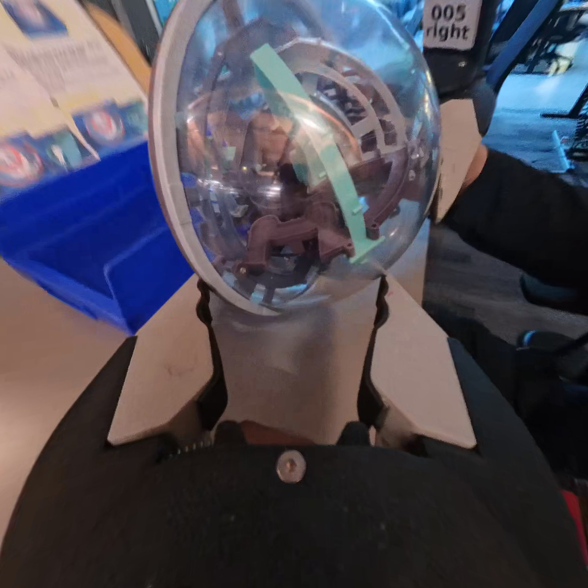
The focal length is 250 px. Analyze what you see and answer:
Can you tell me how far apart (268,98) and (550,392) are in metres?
0.460

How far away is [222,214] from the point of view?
0.313 ft

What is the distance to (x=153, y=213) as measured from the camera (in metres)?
0.396

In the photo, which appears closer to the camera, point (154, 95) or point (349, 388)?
point (154, 95)

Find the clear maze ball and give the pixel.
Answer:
[295, 152]

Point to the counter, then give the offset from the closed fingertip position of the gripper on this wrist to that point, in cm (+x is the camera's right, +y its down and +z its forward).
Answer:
(47, 366), offset (-24.0, 8.5, 8.9)

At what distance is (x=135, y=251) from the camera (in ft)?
0.600

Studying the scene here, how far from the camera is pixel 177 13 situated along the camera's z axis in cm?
7.8

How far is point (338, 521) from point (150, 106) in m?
0.119

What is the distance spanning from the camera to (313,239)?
0.337ft

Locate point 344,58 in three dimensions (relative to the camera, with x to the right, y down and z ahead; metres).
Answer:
(0.019, -0.089, 0.093)

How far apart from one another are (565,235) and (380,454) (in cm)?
36.2

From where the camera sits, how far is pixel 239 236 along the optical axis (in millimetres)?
100

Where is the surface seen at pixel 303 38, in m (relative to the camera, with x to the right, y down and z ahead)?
(0.004, -0.093, 0.090)

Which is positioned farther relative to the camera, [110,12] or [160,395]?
[110,12]

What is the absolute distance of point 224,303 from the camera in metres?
0.277

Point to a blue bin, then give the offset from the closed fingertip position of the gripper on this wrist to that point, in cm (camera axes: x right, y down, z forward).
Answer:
(79, 229), offset (-27.4, -6.8, 16.3)

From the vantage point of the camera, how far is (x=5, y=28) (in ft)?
0.965

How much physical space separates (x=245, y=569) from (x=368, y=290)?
258mm

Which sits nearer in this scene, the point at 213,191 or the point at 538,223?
the point at 213,191
